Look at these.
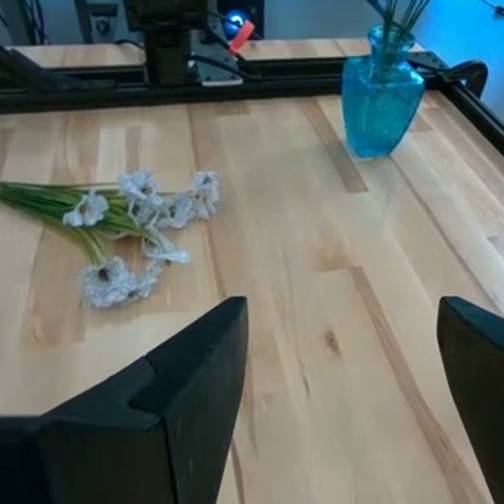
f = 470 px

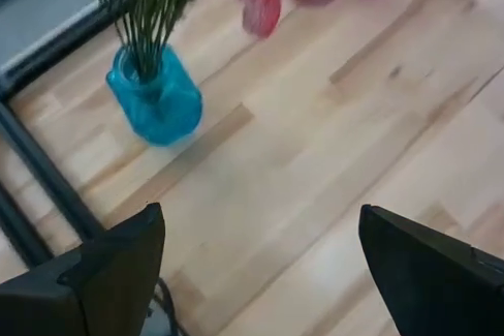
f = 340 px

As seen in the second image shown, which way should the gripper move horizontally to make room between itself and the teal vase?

right

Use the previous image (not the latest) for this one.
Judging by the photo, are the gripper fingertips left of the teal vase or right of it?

left

